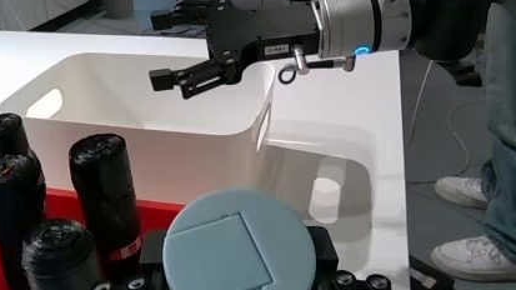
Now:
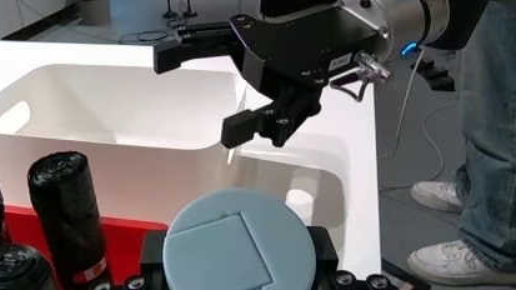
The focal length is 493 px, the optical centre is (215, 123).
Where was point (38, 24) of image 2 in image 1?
[62, 17]
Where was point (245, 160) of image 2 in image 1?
[272, 149]
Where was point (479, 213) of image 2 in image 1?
[504, 208]
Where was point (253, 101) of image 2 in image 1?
[279, 92]
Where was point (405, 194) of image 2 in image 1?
[429, 189]
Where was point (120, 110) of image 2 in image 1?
[149, 99]
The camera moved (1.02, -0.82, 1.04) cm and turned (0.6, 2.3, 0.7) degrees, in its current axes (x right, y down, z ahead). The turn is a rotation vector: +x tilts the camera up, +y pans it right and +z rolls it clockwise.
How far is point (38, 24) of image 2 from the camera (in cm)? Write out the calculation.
Match in image 1: (62, 17)
Lens distortion: small
With the camera's turn undone = (62, 17) rotated by (-0.6, -2.3, -0.7) degrees = (39, 23)
Shift in x = 39 − 38 = 1 px, too small to triangulate
Depth ≈ 334.2 cm
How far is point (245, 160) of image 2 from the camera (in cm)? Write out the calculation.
Match in image 1: (272, 149)
Lens distortion: small
With the camera's turn undone = (272, 149) rotated by (-0.6, -2.3, -0.7) degrees = (252, 153)
Shift in x = 252 − 245 = 7 px, too small to triangulate
Depth ≈ 64.7 cm
